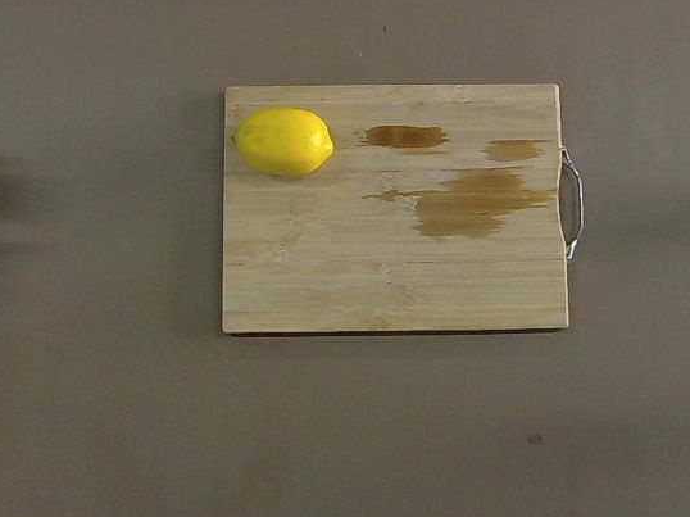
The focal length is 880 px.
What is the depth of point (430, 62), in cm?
89.9
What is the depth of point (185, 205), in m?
0.879
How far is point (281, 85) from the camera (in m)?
0.887
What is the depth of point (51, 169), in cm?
88.1
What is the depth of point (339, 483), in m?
0.846
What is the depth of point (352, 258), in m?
0.853
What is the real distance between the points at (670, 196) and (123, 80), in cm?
56.5
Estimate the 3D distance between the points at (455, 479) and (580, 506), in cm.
12.2
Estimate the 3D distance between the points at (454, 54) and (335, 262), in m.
0.246
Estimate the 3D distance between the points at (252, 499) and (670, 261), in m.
0.472
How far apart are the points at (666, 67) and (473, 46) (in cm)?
19.8
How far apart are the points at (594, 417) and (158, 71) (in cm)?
55.4
